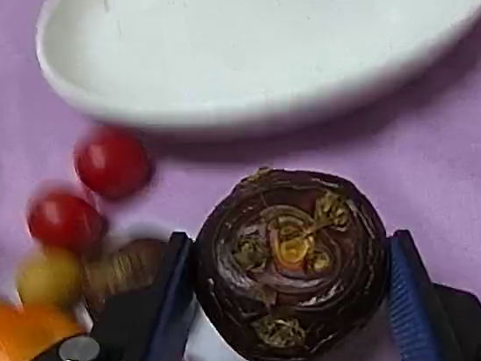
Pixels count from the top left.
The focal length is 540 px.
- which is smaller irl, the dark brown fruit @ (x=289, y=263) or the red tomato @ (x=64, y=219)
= red tomato
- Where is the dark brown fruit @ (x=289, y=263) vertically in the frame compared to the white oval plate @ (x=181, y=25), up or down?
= down
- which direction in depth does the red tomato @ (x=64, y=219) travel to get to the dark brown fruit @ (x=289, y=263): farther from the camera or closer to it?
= closer
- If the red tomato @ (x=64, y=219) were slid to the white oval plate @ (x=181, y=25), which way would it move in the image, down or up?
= up
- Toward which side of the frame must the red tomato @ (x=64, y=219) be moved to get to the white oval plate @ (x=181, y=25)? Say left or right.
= right
